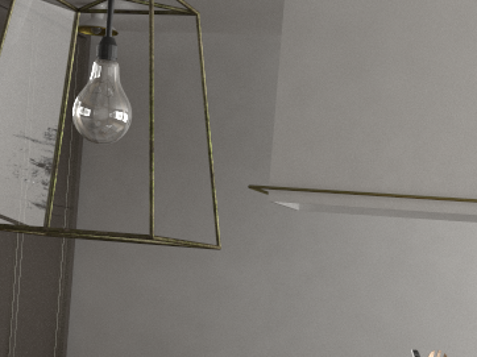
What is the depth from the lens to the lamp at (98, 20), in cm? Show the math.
Edges: (78, 30), (120, 29)
Physical size across the view ≈ 18.6 cm
Size in the image = √((120 - 78)² + (30 - 29)²) = 42 px
Focal length ≈ 1170 px
Depth = focal length × physical size / size in the image = 1170 × 18.6 / 42 = 518.1 cm
